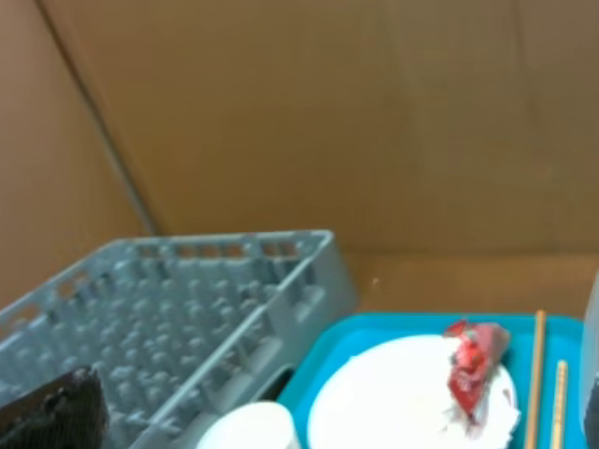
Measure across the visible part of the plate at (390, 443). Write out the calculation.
Actual span ≈ 18.9 cm
Opposite edges: (310, 413), (519, 413)
Apparent span = 519 - 310 = 209 px
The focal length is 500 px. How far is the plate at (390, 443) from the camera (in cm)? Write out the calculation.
Depth = focal length * actual span / apparent span = 500 * 18.9 / 209 = 45.2 cm
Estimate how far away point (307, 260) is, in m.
0.59
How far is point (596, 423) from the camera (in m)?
0.09
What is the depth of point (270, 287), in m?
0.74
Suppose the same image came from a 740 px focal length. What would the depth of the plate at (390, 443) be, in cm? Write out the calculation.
Depth = focal length * actual span / apparent span = 740 * 18.9 / 209 = 66.9 cm
